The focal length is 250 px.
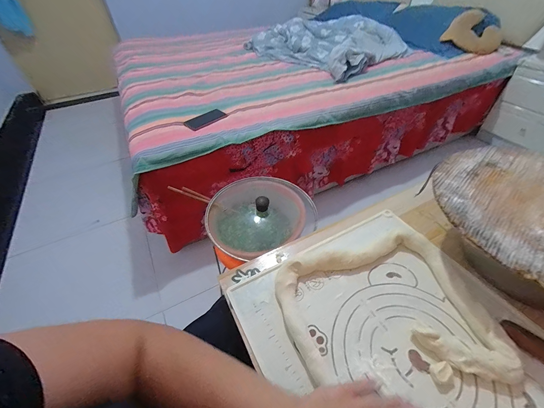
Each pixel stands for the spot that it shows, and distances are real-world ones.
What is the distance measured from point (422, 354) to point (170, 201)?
0.91 metres

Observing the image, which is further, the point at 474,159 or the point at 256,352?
the point at 474,159

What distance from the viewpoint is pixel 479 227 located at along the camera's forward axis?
38.0 centimetres

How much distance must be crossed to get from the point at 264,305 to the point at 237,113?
31.97 inches

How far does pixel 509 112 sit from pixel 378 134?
94.7cm

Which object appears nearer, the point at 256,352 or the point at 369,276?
the point at 256,352

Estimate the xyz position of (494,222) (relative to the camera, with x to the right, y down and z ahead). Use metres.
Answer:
(0.338, 0.028, 0.385)

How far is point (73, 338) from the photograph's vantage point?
0.822ft

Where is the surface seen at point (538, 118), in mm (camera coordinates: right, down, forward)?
(1506, -482, 1430)

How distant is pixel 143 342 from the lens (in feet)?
0.92

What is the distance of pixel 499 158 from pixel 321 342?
0.50 m

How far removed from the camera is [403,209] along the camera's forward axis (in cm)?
59.1

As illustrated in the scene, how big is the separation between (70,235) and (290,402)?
1.42 metres

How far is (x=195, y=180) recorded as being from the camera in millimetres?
973

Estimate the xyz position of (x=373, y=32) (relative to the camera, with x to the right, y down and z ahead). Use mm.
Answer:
(653, -1106, 1627)

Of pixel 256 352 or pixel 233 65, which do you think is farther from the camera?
pixel 233 65

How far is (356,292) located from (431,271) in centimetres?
14.7

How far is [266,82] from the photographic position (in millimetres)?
1282

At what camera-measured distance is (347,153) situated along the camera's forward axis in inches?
49.85

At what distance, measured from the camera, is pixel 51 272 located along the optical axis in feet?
4.05

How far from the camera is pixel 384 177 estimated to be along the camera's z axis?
1.48 metres

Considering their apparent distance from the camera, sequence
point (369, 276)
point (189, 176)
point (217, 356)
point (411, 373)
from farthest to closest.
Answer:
point (189, 176), point (369, 276), point (411, 373), point (217, 356)

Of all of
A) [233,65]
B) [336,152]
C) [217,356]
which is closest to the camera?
[217,356]
